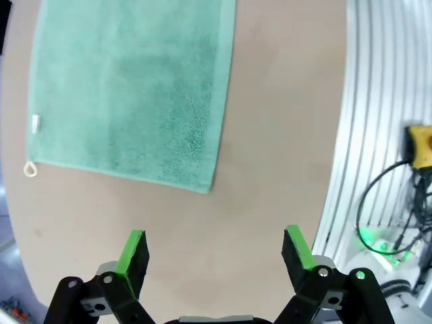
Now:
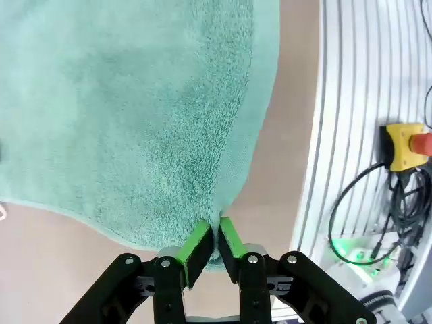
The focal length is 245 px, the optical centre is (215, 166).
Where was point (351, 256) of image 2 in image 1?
[375, 245]
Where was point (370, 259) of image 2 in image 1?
[392, 250]
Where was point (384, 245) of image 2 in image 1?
[406, 239]
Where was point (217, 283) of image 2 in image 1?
[257, 244]
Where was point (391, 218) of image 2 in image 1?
[413, 214]
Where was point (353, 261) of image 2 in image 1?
[377, 250]
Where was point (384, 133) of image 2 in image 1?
[408, 134]
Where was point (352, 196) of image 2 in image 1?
[378, 189]
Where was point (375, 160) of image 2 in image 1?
[400, 157]
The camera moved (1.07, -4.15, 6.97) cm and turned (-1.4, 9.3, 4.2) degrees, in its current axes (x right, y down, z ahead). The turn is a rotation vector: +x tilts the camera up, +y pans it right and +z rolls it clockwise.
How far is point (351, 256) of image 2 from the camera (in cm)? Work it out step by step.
In image 1: (375, 245)
Lens distortion: too large to triangulate
Depth ≈ 41.8 cm
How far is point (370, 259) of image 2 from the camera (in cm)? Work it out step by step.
In image 1: (392, 250)
Lens distortion: too large to triangulate
Depth ≈ 39.4 cm
